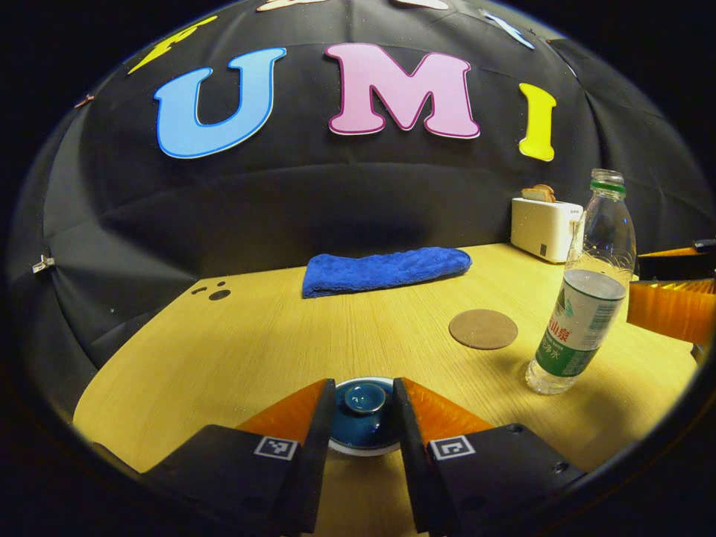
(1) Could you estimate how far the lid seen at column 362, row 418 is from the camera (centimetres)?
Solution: 11.1 centimetres
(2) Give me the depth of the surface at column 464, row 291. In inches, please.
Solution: 15.6 inches
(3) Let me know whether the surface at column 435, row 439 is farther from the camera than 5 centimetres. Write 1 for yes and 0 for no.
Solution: 1
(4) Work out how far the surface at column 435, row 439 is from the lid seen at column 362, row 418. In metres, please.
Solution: 0.056 metres
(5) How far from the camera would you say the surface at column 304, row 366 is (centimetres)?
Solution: 25.0 centimetres
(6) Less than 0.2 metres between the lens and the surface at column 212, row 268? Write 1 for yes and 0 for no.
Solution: 0
